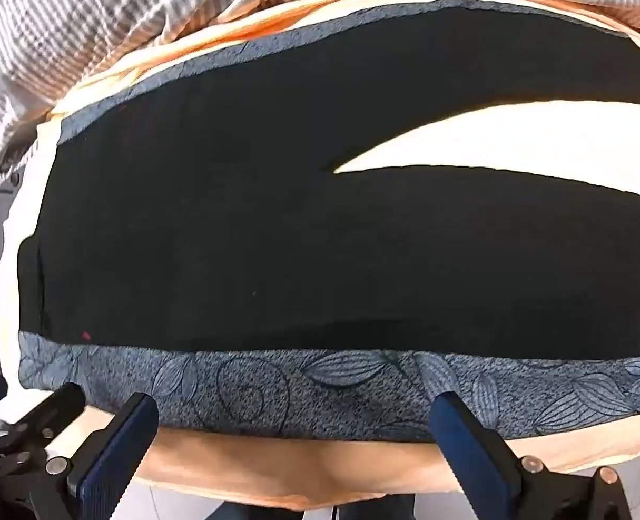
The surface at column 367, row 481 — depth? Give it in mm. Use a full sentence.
The z-distance from the camera to the surface at column 367, row 481 is 163 mm.
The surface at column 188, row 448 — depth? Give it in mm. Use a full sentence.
The z-distance from the camera to the surface at column 188, row 448 is 178 mm.
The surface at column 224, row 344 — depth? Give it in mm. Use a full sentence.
The z-distance from the camera to the surface at column 224, row 344 is 185 mm.
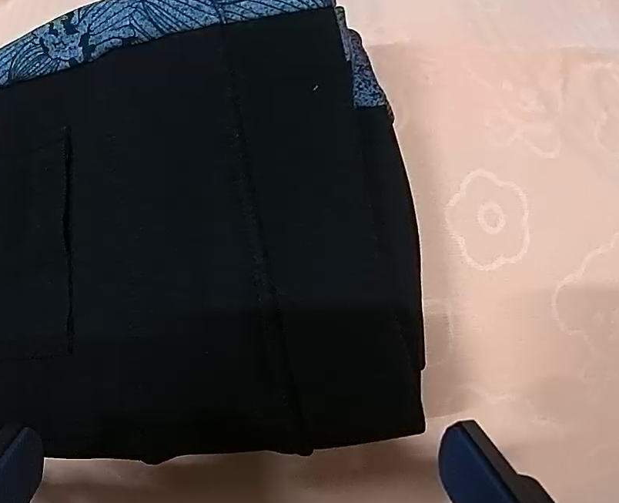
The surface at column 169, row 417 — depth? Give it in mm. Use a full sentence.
The z-distance from the camera to the surface at column 169, row 417 is 146 mm.
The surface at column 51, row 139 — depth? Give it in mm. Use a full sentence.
The z-distance from the camera to the surface at column 51, row 139 is 166 mm.
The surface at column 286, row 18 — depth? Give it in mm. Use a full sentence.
The z-distance from the camera to the surface at column 286, row 18 is 168 mm.
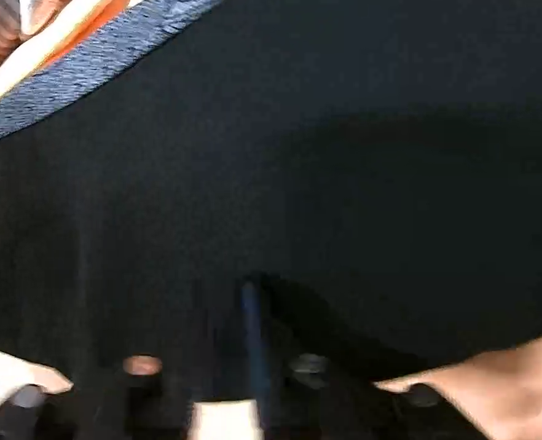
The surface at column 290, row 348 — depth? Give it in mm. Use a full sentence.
The z-distance from the camera to the surface at column 290, row 348 is 97 mm.
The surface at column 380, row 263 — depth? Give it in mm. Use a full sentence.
The z-distance from the camera to the surface at column 380, row 263 is 113 mm.
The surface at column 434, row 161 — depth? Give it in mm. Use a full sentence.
The z-distance from the camera to the surface at column 434, row 161 is 106 mm.
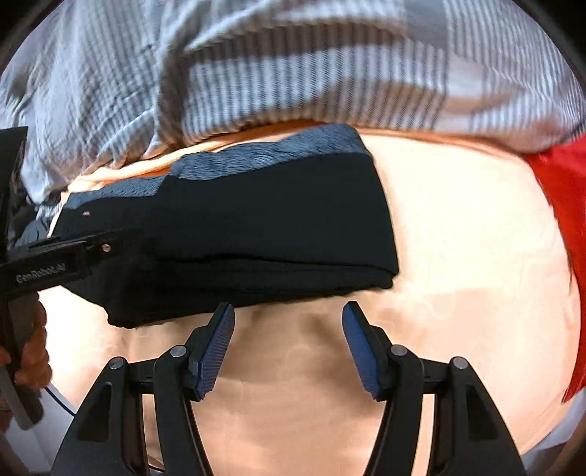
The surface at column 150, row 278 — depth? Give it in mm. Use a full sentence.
The z-distance from the camera to the surface at column 150, row 278 is 169 mm.
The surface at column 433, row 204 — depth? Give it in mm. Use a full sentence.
The z-distance from the camera to the surface at column 433, row 204 is 191 mm.
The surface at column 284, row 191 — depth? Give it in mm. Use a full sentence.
The z-distance from the camera to the surface at column 284, row 191 is 178 mm.
